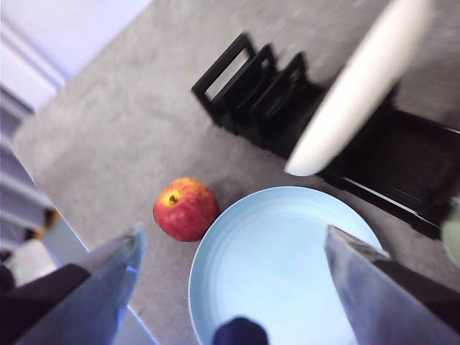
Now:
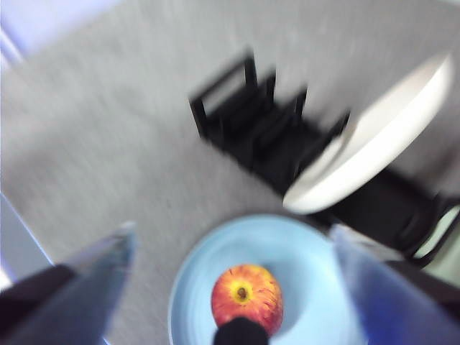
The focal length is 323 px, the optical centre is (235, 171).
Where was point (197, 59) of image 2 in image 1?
[206, 51]
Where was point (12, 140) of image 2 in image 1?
[57, 158]
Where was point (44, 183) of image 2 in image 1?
[84, 190]
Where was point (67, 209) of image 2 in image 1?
[103, 209]
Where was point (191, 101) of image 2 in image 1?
[193, 89]
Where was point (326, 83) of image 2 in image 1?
[335, 44]
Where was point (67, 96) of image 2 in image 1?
[98, 111]
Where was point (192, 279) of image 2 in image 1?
[212, 257]
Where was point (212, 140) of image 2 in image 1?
[223, 124]
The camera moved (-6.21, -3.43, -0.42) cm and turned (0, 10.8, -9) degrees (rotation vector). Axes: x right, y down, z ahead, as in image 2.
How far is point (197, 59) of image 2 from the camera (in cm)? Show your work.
Same point in image 1: (206, 51)
Lens distortion: small
Corrected for the turn = (206, 51) rotated by (0, -10.8, 9) degrees = (163, 39)
Parallax in x = 163 - 197 = -34 px
Pixels from centre = 163 - 235 = -72 px
Depth = (focal length × move right - pixels from centre × move ahead) / parallax = (323 × (-6.21) - (-72) × (-0.42)) / (-34) = (-2005.83 - 30.24) / (-34) = -2036.07 / (-34) = 59.9 cm
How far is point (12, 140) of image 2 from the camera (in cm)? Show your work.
Same point in image 1: (57, 158)
Lens distortion: small
Corrected for the turn = (57, 158) rotated by (0, -10.8, 9) degrees = (-27, 120)
Parallax in x = -27 - 12 = -39 px
Pixels from centre = -27 - 235 = -262 px
Depth = (focal length × move right - pixels from centre × move ahead) / parallax = (323 × (-6.21) - (-262) × (-0.42)) / (-39) = (-2005.83 - 110.04) / (-39) = -2115.87 / (-39) = 54.3 cm
